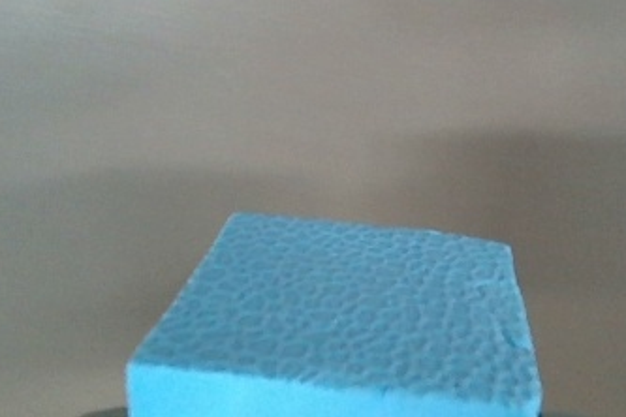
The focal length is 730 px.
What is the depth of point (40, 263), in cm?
26.3
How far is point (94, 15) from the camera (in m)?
0.246
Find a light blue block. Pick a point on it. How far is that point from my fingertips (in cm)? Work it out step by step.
Where the fingertips would meet: at (351, 401), depth ≈ 16.4 cm
Light blue block: at (318, 339), depth ≈ 11.4 cm
Forward = object depth − fingertip depth = 11.4 − 16.4 = -5.0 cm
Right of the fingertips ≈ -0.2 cm
Down from the fingertips ≈ -2.9 cm
Distance = √(forward² + right² + down²) = √((-5.0)² + (-0.2)² + (-2.9)²) = 5.8 cm
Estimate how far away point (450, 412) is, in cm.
10.4
